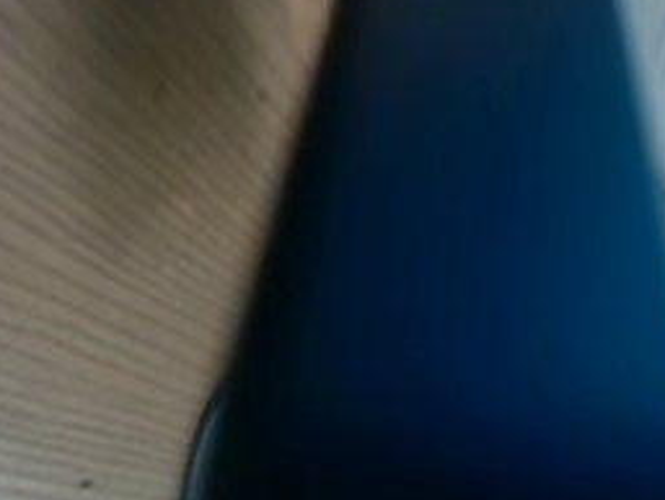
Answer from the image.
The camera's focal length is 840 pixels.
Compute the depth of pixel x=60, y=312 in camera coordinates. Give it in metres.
0.209 metres
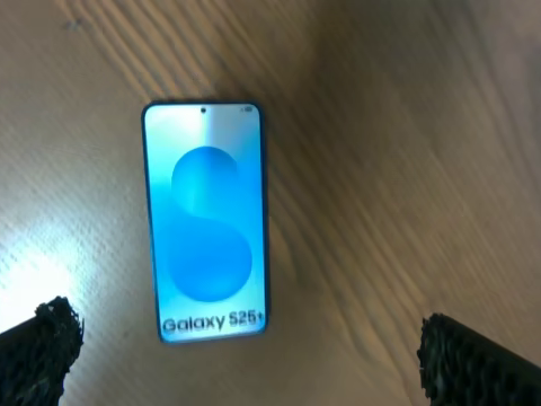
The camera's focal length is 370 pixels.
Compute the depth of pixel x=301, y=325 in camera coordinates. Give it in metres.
0.273 metres
